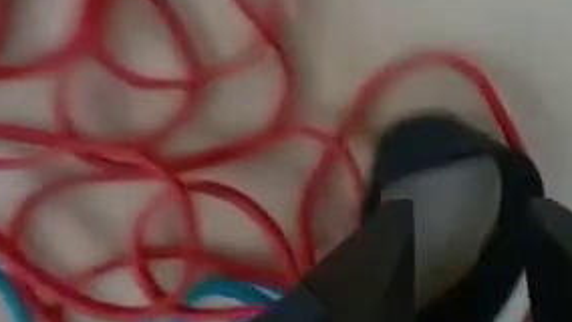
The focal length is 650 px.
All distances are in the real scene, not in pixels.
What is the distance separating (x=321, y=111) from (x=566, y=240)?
0.191ft

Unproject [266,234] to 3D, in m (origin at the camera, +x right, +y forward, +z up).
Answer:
(-0.003, 0.134, -0.014)

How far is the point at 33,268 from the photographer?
0.14 metres

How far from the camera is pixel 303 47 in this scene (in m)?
0.12

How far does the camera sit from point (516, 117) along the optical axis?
5.03 inches

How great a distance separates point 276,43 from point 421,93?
0.098 feet

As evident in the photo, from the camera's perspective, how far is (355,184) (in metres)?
0.13

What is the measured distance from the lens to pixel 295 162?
131mm

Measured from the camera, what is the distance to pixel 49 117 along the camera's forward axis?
129mm

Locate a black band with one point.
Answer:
[454,184]

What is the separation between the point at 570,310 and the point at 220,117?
0.07m

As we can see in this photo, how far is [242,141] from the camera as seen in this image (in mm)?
130

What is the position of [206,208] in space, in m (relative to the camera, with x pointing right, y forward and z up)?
(-0.015, 0.134, -0.009)

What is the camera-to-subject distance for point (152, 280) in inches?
5.43

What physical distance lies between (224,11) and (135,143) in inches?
1.19
